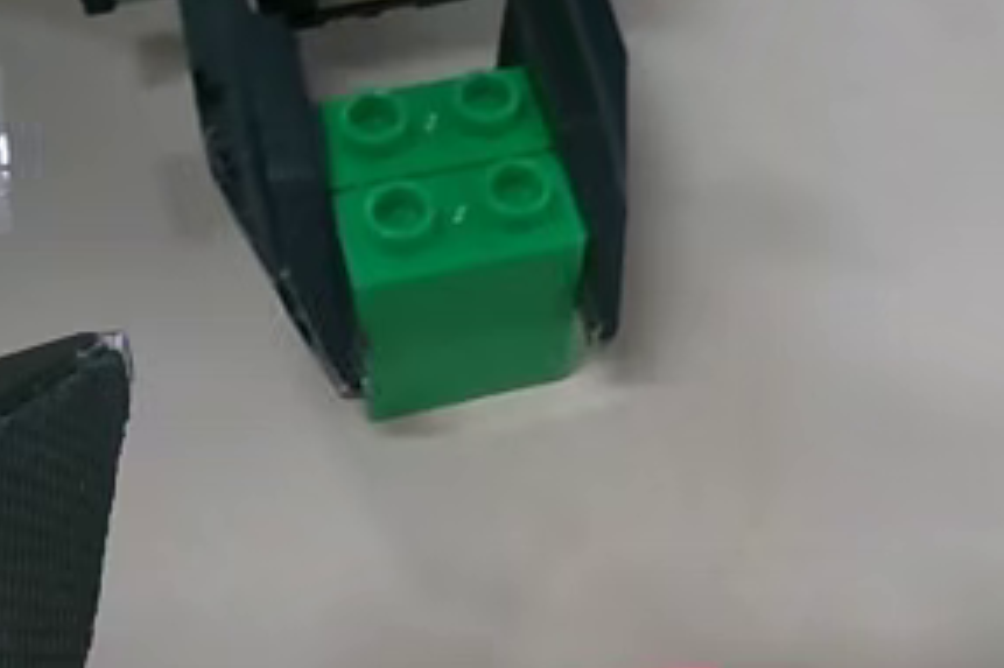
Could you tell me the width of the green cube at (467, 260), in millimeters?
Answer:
Around 29 millimeters.
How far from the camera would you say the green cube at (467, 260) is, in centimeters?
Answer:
Around 17.5 centimeters.
